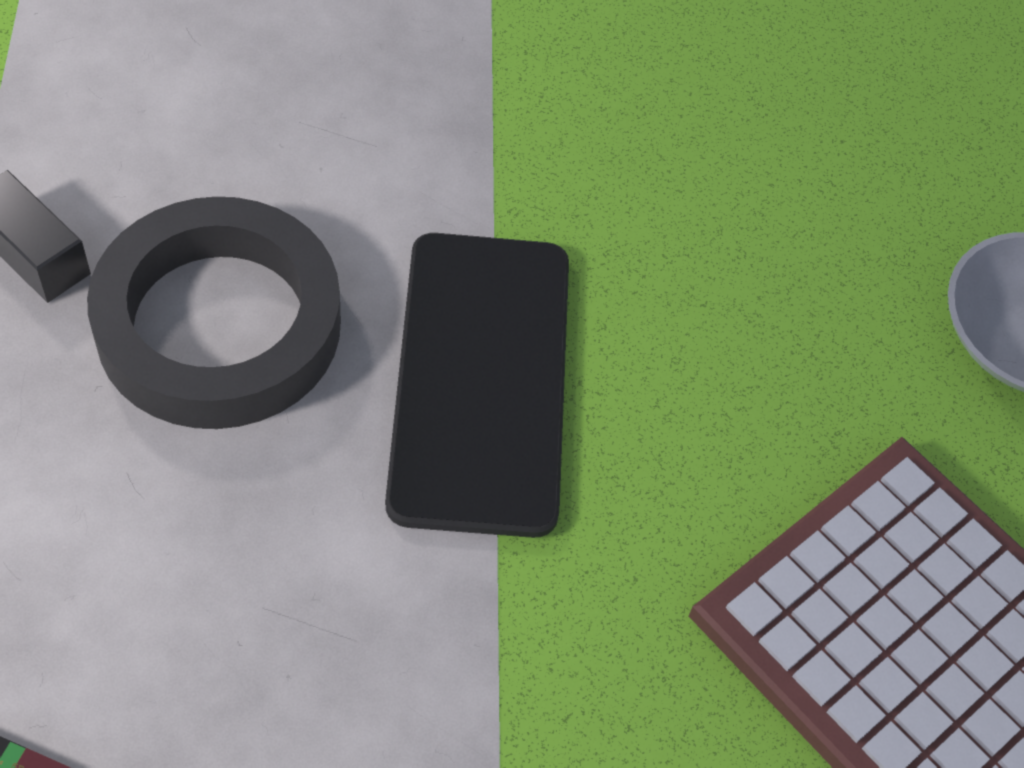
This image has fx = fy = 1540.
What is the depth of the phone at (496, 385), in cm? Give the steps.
Actual size ≈ 7.3 cm
Edges: (398, 378), (563, 391)
Size in pixels = √((563 - 398)² + (391 - 378)²) = 166 px
Distance = focal length × actual size / size in pixels = 1540 × 7.3 / 166 = 67.7 cm
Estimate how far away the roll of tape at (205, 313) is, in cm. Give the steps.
Actual size ≈ 10.8 cm
Edges: (91, 326), (339, 299)
Size in pixels = √((339 - 91)² + (326 - 299)²) = 249 px
Distance = focal length × actual size / size in pixels = 1540 × 10.8 / 249 = 66.8 cm
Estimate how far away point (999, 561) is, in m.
0.65
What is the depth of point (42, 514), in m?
0.64
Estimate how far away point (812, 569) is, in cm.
63.8
